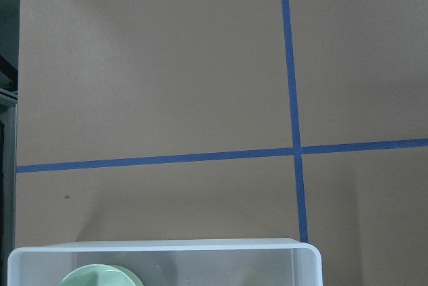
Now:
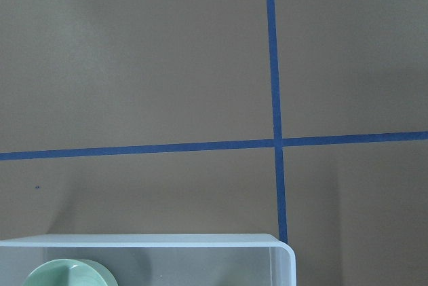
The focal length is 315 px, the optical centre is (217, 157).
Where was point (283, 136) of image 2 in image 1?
[301, 145]
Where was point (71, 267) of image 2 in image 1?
[101, 272]
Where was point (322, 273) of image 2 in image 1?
[343, 275]
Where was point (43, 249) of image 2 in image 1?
[72, 254]
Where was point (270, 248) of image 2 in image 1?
[292, 250]
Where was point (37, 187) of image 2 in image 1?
[67, 197]
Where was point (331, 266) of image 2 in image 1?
[351, 269]
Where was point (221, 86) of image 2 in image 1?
[241, 98]
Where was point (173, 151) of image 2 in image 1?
[196, 160]
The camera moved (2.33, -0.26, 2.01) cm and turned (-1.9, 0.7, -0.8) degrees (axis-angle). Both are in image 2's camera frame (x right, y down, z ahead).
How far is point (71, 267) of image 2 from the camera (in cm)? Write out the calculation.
In image 1: (101, 272)
Lens distortion: small
Without the rotation = (101, 272) rotated by (1.9, -0.7, 0.8) degrees = (96, 259)
Disparity in x = 96 - 71 = 25 px
Pixels from centre = 96 - 217 = -121 px
Depth = (focal length * move right - pixels from centre * move ahead) / disparity = (315 * 2.33 - (-121) * 2.01) / 25 = (733.95 - (-243.21)) / 25 = 977.16 / 25 = 39.1 cm
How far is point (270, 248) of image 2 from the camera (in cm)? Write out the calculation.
In image 1: (292, 250)
Lens distortion: small
Without the rotation = (292, 250) rotated by (1.9, -0.7, 0.8) degrees = (286, 240)
Disparity in x = 286 - 270 = 16 px
Pixels from centre = 286 - 217 = 69 px
Depth = (focal length * move right - pixels from centre * move ahead) / disparity = (315 * 2.33 - 69 * 2.01) / 16 = (733.95 - 138.69) / 16 = 595.26 / 16 = 37.2 cm
